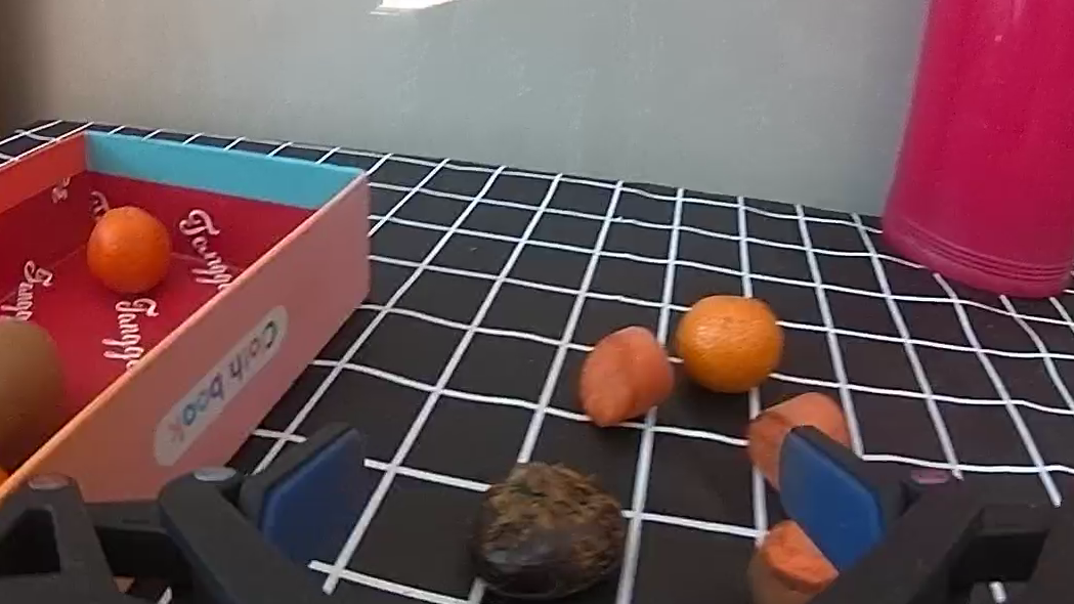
Of the tall pink thermos jug @ <1032, 47> and the dark fruit @ <549, 536>, which is a longer way from the camera?
The tall pink thermos jug
is the dark fruit @ <549, 536> thinner than 0.7 inches across
No
